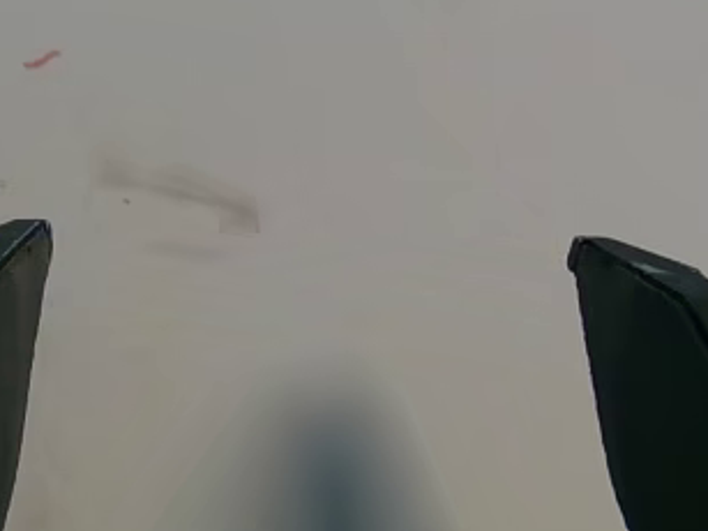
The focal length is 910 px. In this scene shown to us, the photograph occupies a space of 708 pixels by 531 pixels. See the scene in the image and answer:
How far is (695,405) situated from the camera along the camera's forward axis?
0.097 m

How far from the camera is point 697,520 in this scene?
97 millimetres

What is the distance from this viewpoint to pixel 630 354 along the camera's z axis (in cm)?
11.1

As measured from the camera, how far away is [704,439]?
95 millimetres

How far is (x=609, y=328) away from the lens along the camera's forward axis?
0.383 feet

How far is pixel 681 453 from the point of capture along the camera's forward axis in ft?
0.328

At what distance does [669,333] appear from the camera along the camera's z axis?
0.102 metres
